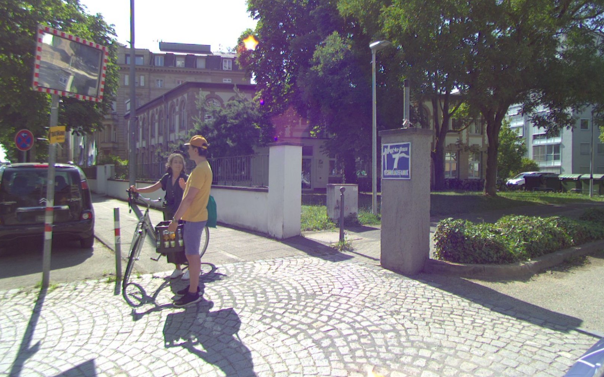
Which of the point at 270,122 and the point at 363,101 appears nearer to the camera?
the point at 363,101

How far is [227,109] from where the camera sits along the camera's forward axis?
892 inches

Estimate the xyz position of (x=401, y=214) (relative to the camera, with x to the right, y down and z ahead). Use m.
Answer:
(1.39, 0.35, 5.34)

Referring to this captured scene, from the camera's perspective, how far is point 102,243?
297 inches

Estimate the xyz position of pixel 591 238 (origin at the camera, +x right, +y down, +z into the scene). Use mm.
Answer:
(5293, 882, 7098)

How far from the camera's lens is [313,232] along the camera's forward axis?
8.14 m

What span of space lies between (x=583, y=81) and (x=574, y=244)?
5283mm

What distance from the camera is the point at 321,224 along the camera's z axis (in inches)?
354

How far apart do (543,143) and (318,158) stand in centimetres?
4351

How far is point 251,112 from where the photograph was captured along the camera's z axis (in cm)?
2113

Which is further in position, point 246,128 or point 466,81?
point 246,128

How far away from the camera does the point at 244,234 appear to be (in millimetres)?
8132

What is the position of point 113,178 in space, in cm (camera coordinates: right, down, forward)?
(-1055, -53, 2053)

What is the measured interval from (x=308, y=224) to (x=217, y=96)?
21.5m

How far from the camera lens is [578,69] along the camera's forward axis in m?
9.54

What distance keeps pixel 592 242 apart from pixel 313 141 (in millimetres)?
21245

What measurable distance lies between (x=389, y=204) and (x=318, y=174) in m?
21.8

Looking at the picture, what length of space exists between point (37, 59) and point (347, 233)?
599cm

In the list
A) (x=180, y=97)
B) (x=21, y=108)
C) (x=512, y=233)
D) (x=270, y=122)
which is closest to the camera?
(x=512, y=233)

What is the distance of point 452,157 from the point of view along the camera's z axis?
31632 millimetres

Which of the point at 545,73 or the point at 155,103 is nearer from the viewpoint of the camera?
the point at 545,73

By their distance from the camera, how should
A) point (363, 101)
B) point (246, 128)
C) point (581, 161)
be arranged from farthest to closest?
point (581, 161) → point (246, 128) → point (363, 101)

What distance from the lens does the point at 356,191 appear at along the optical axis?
9.69 metres
